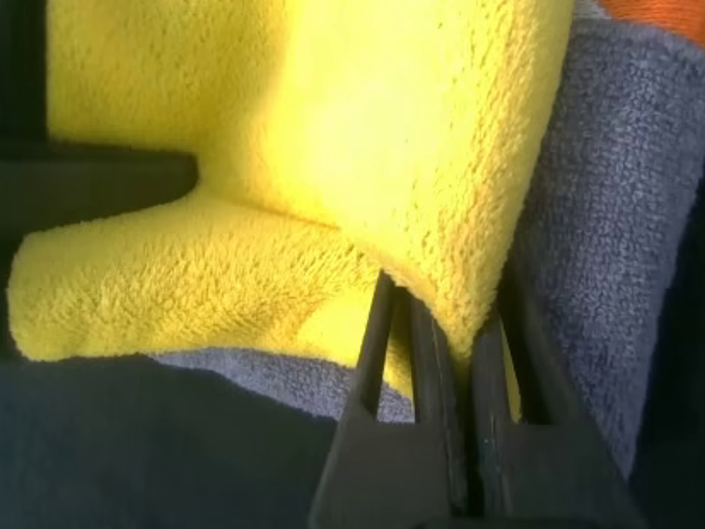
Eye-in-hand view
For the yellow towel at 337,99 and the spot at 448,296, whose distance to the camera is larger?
yellow towel at 337,99

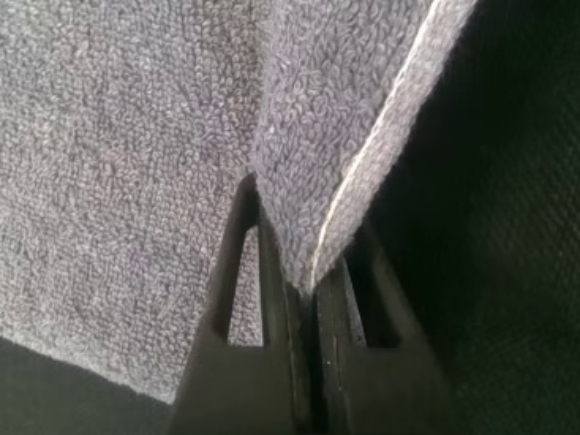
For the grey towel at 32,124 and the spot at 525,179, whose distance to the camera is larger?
grey towel at 32,124

